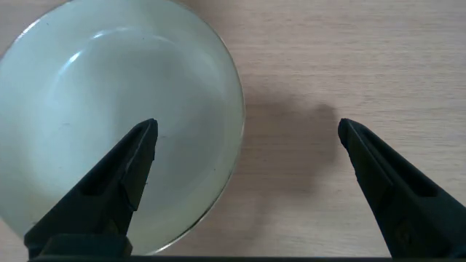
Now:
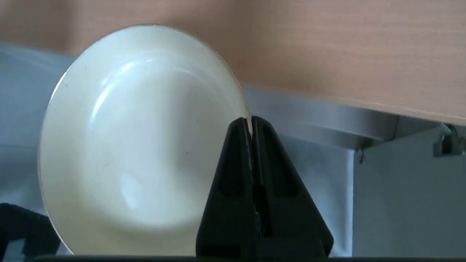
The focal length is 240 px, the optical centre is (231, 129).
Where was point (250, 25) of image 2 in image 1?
[175, 187]
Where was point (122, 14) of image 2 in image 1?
out of view
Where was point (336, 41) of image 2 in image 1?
[306, 206]
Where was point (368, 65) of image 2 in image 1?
[357, 241]
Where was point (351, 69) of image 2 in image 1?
[335, 251]
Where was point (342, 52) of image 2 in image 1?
[317, 224]
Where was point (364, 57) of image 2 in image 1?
[348, 230]
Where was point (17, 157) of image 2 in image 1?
out of view
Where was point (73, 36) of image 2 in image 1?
out of view
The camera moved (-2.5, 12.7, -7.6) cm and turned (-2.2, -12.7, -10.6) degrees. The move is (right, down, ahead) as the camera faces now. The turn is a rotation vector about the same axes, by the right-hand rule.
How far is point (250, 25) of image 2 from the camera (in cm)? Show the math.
Match in image 1: (175, 187)
Lens distortion: small
Corrected for the turn = (175, 187) rotated by (2.2, 12.7, 10.6) degrees = (221, 170)
Shift in y = 170 - 25 = 145 px
Pixels from centre = 170 - 129 = 41 px
Depth = (focal length * move down - pixels from centre * move ahead) / shift = (240 * 12.7 - 41 * (-7.6)) / 145 = (3048 - (-311.6)) / 145 = 3359.6 / 145 = 23.2 cm
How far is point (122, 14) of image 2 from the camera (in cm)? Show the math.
Match in image 1: out of view, so can't triangulate
Estimated depth ≈ 27.5 cm
